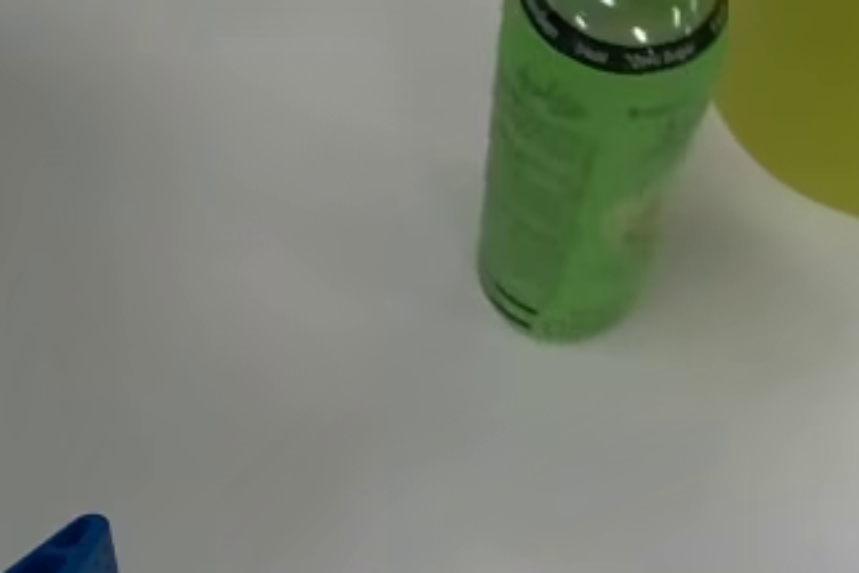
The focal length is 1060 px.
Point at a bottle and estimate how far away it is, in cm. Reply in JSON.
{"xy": [609, 43], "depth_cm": 26.2}
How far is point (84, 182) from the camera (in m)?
0.419
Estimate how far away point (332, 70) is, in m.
0.460
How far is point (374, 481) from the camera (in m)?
0.367
